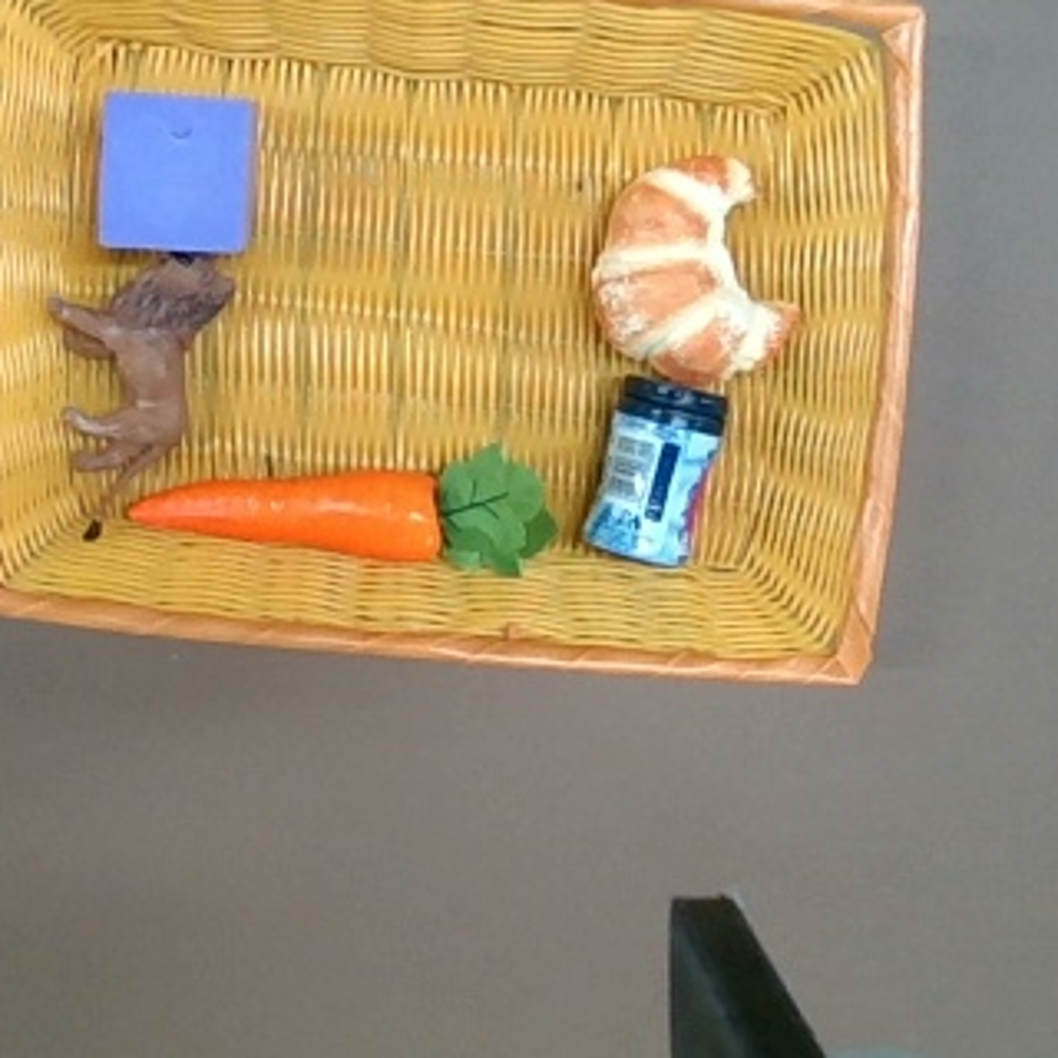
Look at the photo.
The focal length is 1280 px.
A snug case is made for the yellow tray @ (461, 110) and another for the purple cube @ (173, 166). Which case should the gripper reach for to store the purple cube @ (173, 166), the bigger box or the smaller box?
the smaller box
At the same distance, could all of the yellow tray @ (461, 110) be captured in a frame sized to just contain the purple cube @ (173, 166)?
no
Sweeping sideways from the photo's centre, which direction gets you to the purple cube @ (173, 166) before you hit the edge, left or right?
left
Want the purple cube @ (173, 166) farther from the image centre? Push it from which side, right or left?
right
